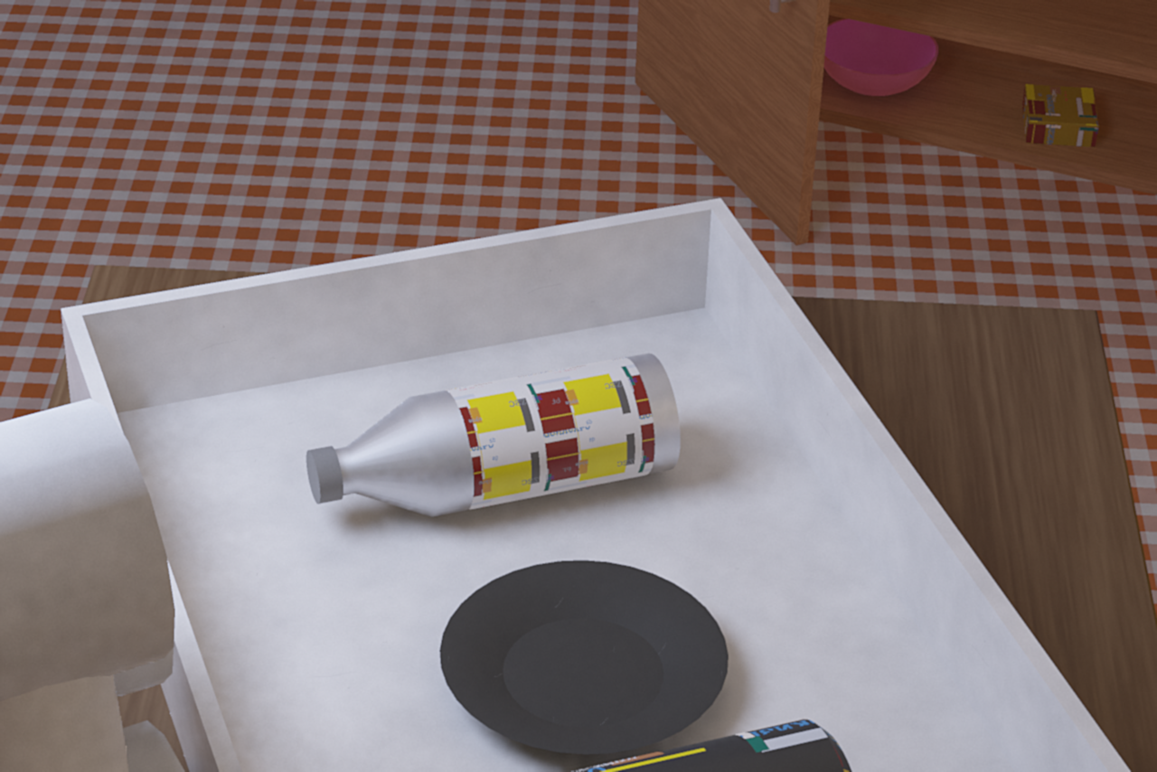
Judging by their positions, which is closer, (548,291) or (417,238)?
(548,291)

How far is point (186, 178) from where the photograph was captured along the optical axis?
2.94 meters

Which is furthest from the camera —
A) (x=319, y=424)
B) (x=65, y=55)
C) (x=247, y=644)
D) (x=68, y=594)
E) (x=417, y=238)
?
(x=65, y=55)

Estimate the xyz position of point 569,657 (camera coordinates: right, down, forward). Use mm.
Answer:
(-4, 141, 1423)

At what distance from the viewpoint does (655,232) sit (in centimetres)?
164.4

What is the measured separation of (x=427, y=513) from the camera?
1502 mm

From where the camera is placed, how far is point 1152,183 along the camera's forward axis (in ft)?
9.70

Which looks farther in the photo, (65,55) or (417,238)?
(65,55)

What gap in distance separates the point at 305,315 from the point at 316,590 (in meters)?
0.20

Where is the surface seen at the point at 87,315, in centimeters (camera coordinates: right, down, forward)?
(-27.6, -3.9, 154.3)

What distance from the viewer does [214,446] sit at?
61.65 inches

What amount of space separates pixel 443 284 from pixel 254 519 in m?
0.19

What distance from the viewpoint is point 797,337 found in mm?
1549

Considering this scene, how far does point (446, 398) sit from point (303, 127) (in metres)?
1.58

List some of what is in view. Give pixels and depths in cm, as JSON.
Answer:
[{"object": "bottle", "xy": [510, 439], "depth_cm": 148.8}]

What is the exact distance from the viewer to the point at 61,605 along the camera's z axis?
1017 millimetres

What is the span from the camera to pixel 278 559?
4.879 ft

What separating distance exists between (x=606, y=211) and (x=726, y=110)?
169 mm
